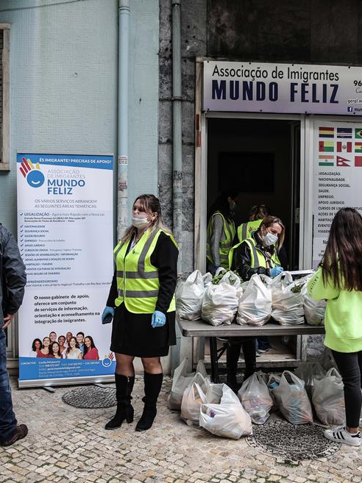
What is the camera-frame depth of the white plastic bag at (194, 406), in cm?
464.8
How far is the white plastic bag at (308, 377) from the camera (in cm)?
517.2
